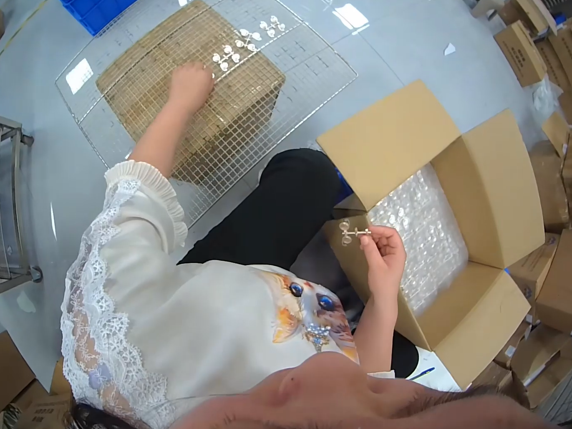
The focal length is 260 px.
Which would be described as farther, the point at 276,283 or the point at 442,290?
the point at 442,290

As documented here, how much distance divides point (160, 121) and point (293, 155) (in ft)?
0.777

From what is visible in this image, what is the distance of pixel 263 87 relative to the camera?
0.501 m

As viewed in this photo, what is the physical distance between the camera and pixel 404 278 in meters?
0.645

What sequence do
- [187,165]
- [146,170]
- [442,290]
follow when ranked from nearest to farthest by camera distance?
[146,170] → [187,165] → [442,290]

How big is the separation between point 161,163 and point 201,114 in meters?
0.180

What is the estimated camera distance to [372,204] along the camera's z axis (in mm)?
442

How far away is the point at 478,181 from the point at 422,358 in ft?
1.944

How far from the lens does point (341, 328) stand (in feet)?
1.063

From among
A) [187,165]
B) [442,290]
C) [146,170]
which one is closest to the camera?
[146,170]

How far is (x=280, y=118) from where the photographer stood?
1.670ft

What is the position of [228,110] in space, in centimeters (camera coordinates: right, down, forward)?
(-11.8, -21.4, 49.2)

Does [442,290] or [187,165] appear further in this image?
[442,290]

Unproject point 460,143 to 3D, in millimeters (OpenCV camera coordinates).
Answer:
(420, -164, 499)

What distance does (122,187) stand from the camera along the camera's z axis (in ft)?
0.979

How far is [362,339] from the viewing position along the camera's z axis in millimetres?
369

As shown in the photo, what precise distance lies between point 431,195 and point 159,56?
0.786m

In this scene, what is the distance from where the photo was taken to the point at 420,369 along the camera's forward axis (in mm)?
676

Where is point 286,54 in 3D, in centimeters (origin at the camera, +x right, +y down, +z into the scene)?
(0.1, -36.1, 50.3)

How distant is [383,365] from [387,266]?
18.8cm

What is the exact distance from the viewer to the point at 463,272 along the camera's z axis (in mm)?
668

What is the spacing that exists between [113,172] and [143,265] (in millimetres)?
179
